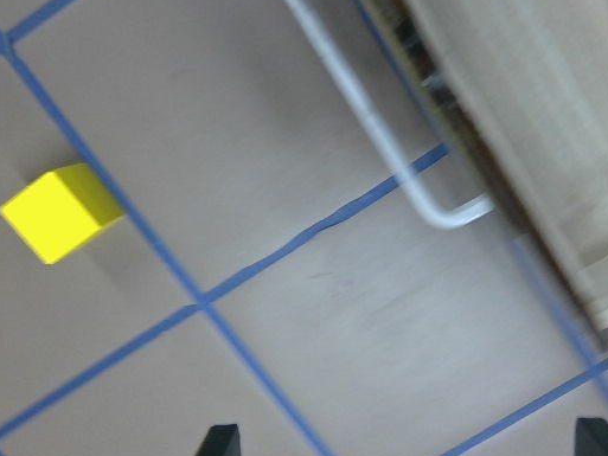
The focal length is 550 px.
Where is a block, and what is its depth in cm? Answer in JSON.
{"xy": [66, 207], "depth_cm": 37.7}
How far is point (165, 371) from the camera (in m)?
0.463
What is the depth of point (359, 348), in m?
0.464
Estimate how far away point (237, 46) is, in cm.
40.5
